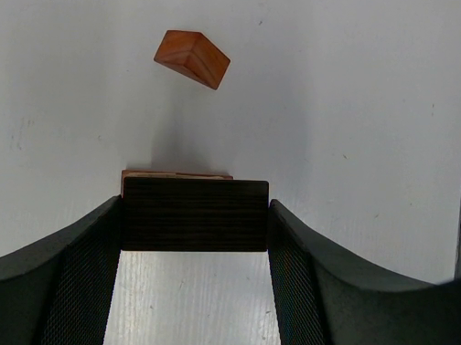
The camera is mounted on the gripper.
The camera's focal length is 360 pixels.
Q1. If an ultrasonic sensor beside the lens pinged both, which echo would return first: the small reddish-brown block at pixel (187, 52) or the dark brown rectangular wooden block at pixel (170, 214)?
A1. the dark brown rectangular wooden block

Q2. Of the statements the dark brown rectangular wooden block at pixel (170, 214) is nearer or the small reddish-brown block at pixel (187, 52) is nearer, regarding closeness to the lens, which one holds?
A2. the dark brown rectangular wooden block is nearer

